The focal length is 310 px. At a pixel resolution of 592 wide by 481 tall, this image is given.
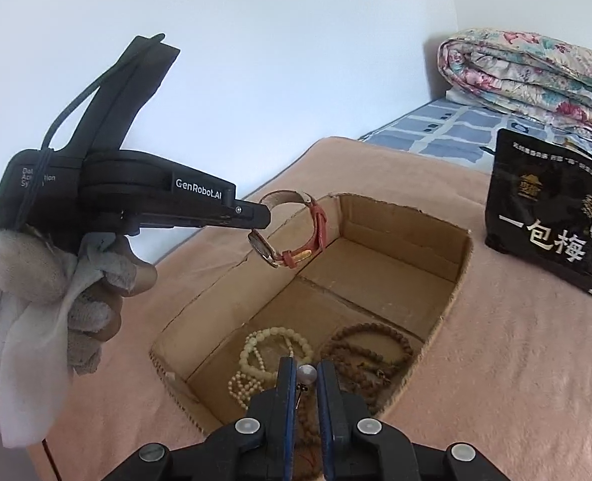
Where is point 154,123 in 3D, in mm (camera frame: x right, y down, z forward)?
(-193, -167, 374)

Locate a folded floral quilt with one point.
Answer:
(533, 72)

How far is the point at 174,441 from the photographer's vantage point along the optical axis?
0.21m

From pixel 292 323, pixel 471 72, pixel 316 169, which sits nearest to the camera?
pixel 292 323

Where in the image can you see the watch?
(318, 226)

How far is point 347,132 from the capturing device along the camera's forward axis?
69.3cm

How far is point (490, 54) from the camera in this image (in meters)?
0.73

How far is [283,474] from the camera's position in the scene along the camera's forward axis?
0.06 m

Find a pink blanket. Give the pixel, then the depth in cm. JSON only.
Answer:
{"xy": [523, 387], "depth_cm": 18.1}

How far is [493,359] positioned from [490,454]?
0.282 feet

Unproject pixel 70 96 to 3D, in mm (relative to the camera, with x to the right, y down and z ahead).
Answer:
(-268, -187, 269)

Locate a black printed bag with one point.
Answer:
(578, 223)

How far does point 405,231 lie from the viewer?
306 mm

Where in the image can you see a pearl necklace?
(254,355)

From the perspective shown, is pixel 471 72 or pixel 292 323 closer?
pixel 292 323

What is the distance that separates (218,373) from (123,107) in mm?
225

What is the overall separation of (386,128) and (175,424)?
788mm

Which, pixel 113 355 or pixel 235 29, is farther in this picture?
pixel 235 29

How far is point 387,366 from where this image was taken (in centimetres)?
22.7

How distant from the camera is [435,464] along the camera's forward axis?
55mm

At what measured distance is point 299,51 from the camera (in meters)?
0.51

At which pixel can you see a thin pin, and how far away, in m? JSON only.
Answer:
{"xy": [306, 375], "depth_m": 0.121}

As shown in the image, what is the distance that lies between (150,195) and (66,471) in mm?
312
